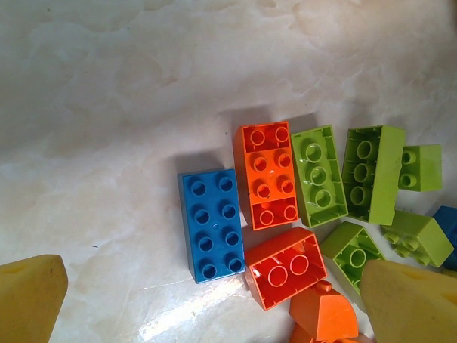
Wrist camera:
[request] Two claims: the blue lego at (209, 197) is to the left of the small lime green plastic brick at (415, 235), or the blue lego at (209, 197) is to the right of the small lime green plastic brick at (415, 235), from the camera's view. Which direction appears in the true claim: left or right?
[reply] Left.
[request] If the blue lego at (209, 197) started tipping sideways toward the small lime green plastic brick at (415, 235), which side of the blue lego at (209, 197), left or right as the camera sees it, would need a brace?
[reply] Right.
